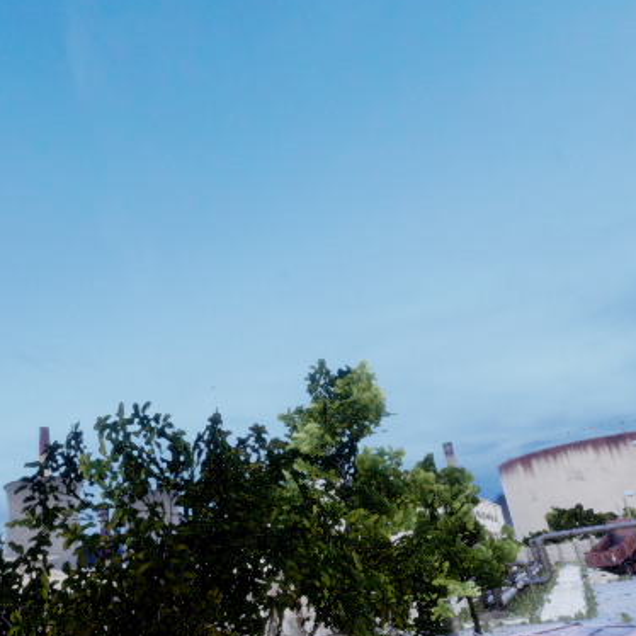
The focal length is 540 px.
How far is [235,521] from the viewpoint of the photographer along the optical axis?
586 centimetres

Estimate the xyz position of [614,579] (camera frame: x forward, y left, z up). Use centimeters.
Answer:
(5636, -2991, -2723)

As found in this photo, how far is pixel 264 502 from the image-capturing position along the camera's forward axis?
6935mm

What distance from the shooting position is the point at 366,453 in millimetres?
13243

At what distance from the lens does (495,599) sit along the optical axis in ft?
126

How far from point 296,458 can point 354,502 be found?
67.7 inches

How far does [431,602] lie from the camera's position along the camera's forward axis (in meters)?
11.9

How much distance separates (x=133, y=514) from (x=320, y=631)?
53.4 ft

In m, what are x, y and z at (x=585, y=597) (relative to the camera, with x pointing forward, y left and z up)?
(41.81, -20.17, -21.77)

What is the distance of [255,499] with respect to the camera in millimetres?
6936

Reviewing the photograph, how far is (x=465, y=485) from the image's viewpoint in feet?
82.7

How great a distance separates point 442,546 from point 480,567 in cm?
1346

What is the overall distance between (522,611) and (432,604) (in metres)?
32.9

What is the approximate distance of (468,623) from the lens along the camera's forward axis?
38.2 m

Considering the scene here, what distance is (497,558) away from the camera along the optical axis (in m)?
25.1

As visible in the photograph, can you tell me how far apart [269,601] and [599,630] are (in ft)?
21.8

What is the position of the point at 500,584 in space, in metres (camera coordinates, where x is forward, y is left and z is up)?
(23.81, -7.91, -11.94)
